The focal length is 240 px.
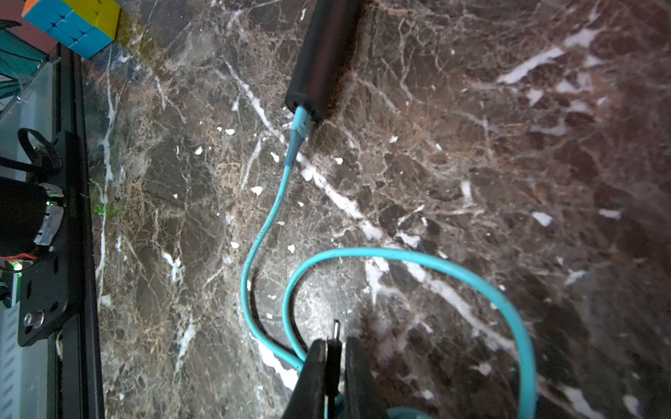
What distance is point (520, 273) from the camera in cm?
9.2

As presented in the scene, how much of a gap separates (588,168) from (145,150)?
0.959 ft

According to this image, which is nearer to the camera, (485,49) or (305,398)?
(305,398)

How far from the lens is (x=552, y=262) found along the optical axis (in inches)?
3.53

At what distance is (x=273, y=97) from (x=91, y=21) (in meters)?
0.280

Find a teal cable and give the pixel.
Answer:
(435, 261)

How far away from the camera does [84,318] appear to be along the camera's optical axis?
187 millimetres

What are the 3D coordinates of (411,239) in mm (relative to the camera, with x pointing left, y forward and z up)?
(-37, 110, -10)

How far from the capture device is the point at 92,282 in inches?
7.64

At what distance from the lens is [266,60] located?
17.4 cm

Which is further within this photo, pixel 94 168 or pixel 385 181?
pixel 94 168

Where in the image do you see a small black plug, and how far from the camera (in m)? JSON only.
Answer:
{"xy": [334, 357], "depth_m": 0.090}

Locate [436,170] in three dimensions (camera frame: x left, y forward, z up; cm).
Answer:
(-5.0, 11.3, 2.0)

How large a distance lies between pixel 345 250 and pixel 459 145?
0.072 meters

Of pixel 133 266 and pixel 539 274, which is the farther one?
pixel 133 266

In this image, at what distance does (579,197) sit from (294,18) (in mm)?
198

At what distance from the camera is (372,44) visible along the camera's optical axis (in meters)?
0.142

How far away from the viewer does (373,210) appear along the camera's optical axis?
0.393ft

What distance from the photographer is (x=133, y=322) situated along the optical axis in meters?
0.166
